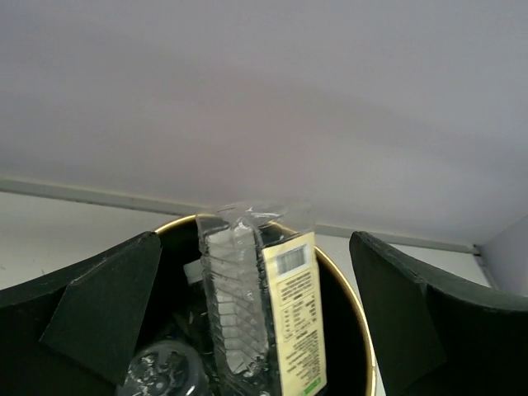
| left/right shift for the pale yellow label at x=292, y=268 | Right 1 inch. |
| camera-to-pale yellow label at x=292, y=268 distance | 9 inches. |
